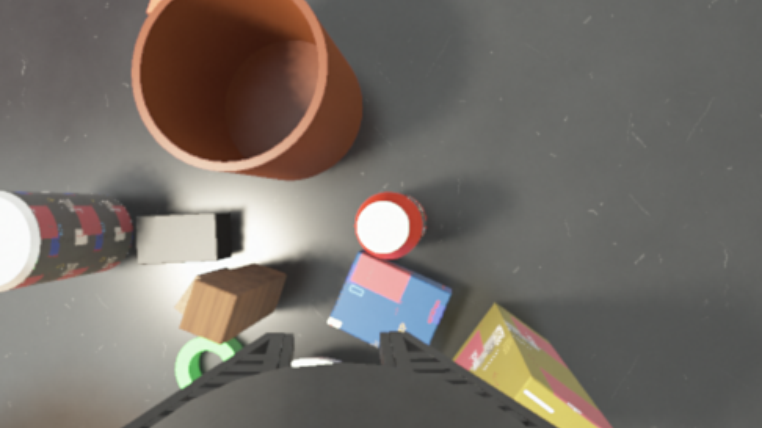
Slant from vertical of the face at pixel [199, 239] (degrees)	90
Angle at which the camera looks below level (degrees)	84
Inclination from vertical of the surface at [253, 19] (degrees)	0
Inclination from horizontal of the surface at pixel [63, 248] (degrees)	90
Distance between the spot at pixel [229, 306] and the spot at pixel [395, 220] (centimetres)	11
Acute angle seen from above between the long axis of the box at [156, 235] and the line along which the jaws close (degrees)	3
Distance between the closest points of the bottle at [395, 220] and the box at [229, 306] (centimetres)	8
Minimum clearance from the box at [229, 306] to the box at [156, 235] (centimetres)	2
